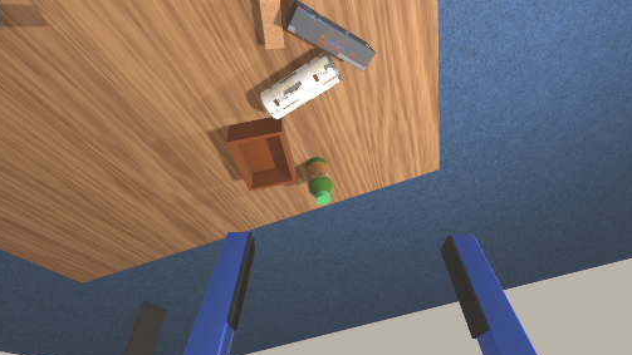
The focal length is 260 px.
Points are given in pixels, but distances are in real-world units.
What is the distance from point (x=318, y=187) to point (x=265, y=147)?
approximately 137 mm
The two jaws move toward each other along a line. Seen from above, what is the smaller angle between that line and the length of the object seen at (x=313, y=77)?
approximately 30°
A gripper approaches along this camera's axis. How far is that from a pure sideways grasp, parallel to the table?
approximately 44°
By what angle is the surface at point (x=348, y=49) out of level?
approximately 0°
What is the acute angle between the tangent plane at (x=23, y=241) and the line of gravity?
approximately 90°
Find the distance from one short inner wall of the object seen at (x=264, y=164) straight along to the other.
approximately 118 mm
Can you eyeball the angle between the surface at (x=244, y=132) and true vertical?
approximately 1°
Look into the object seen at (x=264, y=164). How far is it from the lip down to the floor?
approximately 49 mm
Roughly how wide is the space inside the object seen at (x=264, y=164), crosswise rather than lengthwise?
approximately 88 mm
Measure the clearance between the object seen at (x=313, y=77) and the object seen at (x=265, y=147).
approximately 12 mm
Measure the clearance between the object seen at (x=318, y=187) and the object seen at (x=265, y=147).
approximately 25 mm
